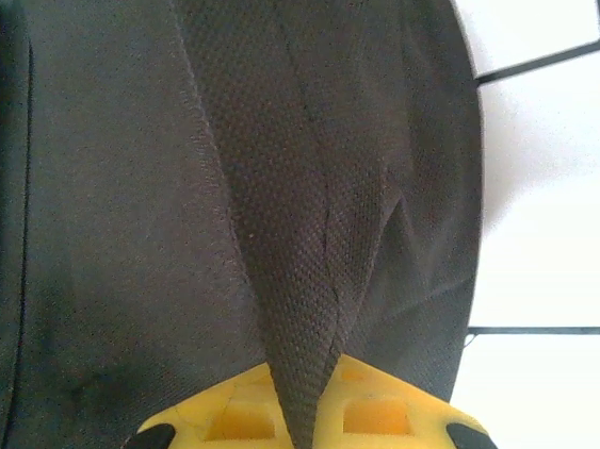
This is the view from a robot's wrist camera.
Estimate the camera's range to point (552, 82).
Options: 0.153 metres | 0.076 metres
0.153 metres

What is the depth value of point (20, 330)?
Options: 0.103 metres | 0.054 metres | 0.197 metres
0.197 metres

Is point (104, 289) more than 0.34 metres from where the picture was taken?
Options: Yes | No
No

What's the range from the camera to point (587, 147)?
Options: 0.149 metres | 0.267 metres | 0.479 metres
0.149 metres

what is distance between point (558, 271) and point (587, 147)
Options: 0.030 metres | 0.013 metres | 0.046 metres | 0.020 metres
0.046 metres

Please estimate how far point (20, 330) lies from point (552, 82).
Options: 0.251 metres | 0.178 metres | 0.354 metres | 0.498 metres
0.251 metres

Is the gap between the camera and point (495, 217) smaller than 0.096 metres?
Options: Yes | No
No

